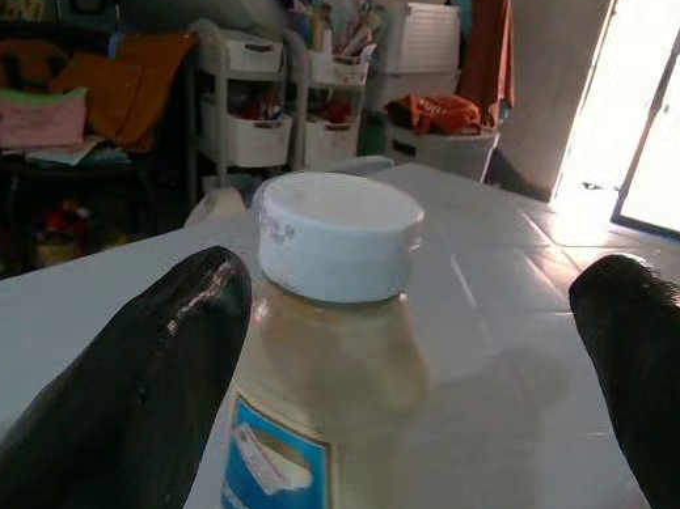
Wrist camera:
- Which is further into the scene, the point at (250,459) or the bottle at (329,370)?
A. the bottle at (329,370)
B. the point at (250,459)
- B. the point at (250,459)
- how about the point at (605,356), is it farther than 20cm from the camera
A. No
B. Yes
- A. No
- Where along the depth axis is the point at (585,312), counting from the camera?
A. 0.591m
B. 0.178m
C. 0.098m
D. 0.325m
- C. 0.098m
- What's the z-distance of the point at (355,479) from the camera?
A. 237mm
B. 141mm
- B. 141mm
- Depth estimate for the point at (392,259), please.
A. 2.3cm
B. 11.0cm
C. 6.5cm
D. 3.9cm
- B. 11.0cm
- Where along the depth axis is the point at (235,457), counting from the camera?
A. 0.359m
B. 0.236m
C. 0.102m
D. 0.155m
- D. 0.155m
